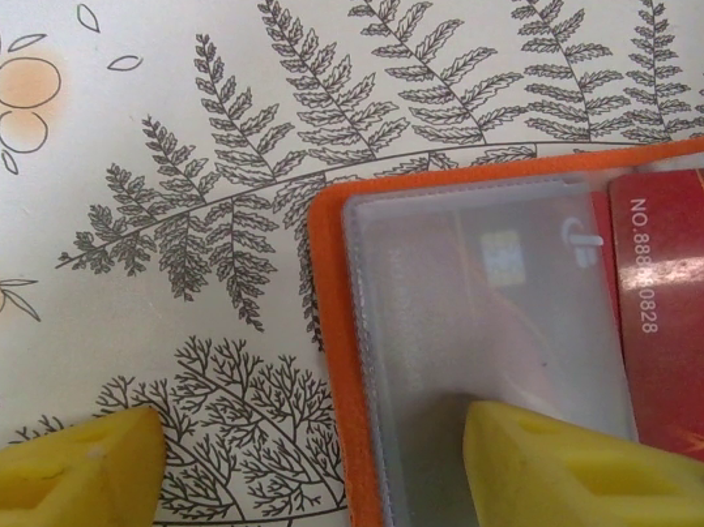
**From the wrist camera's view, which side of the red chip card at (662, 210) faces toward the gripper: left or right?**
left

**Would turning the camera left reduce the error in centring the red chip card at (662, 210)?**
no

